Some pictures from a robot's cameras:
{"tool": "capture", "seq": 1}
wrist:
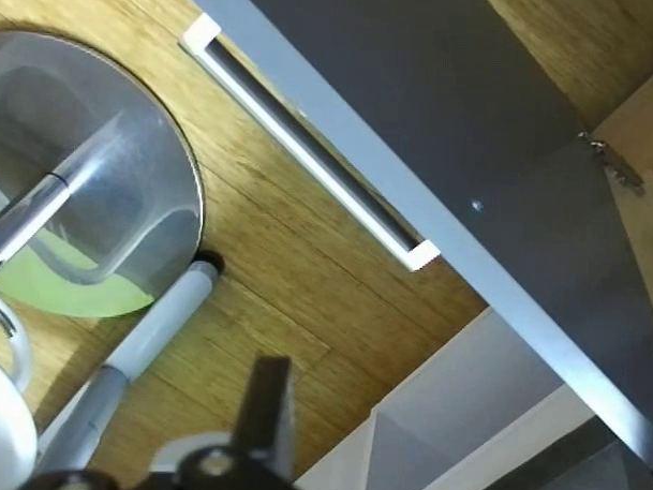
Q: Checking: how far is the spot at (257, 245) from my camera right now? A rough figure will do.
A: 126cm
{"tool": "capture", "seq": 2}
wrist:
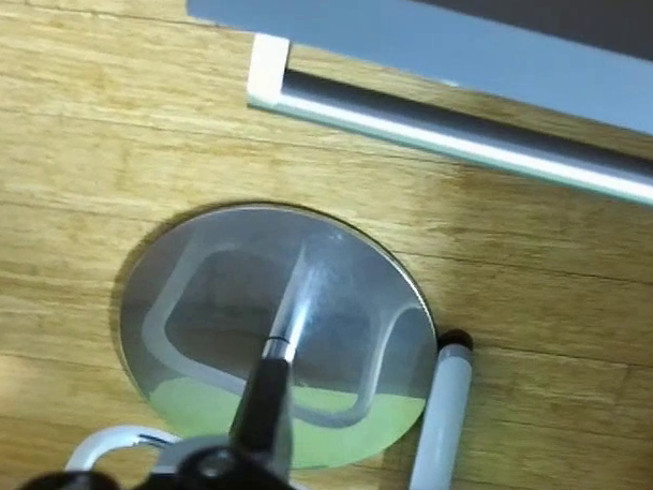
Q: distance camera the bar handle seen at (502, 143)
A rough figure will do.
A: 26cm
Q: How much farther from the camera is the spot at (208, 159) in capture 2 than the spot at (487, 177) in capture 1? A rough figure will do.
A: 60cm
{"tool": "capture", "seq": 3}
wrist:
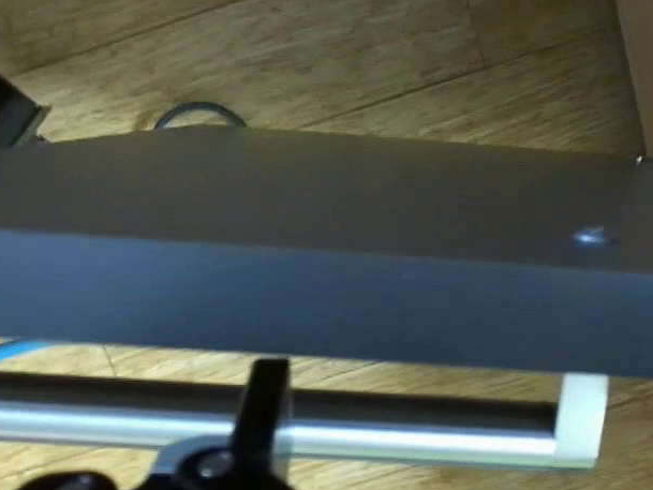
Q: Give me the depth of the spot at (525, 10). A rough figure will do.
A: 83cm
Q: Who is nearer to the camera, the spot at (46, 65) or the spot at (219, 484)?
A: the spot at (219, 484)
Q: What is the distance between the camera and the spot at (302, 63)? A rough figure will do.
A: 84cm
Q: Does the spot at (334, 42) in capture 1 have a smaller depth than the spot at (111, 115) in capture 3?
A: yep
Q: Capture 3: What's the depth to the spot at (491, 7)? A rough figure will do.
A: 83cm
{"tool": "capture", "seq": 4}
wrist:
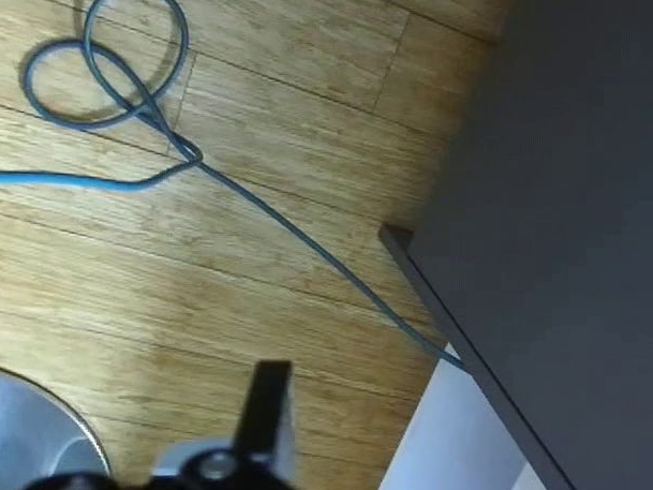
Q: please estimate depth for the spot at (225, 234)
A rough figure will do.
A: 110cm
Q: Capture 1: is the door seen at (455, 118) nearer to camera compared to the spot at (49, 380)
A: yep
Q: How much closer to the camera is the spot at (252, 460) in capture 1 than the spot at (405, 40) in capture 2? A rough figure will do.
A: 9cm
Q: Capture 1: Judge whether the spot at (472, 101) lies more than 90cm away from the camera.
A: nope
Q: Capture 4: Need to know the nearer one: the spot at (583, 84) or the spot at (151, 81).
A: the spot at (583, 84)
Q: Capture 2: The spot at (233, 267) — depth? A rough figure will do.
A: 113cm
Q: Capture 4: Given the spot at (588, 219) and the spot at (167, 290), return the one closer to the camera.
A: the spot at (588, 219)
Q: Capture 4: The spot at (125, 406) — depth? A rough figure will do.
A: 117cm
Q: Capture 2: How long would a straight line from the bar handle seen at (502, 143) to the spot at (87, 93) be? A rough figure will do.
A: 88cm
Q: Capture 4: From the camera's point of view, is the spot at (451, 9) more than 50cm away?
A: yep
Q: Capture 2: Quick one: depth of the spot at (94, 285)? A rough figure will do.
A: 118cm
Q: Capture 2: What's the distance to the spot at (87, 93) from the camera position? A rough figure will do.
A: 104cm
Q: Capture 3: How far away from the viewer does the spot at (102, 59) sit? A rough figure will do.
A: 85cm
